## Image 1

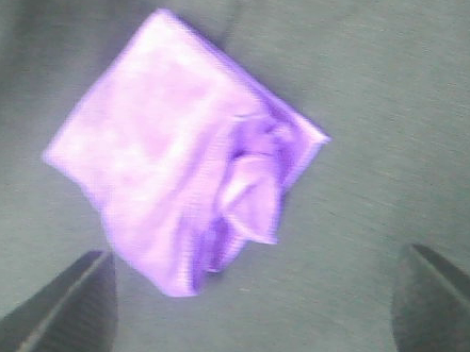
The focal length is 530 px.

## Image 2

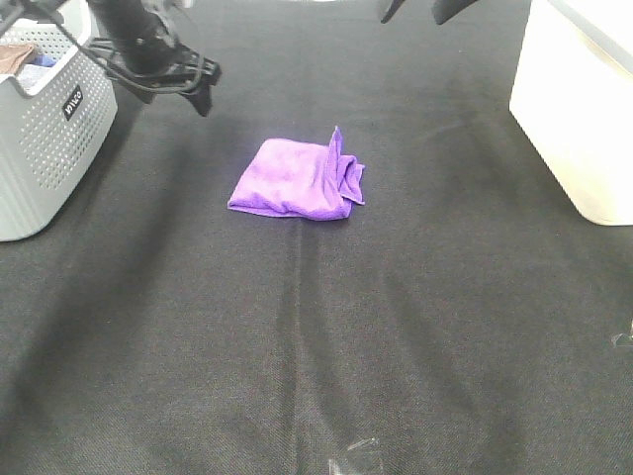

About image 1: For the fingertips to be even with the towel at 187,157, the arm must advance 23.6 cm.
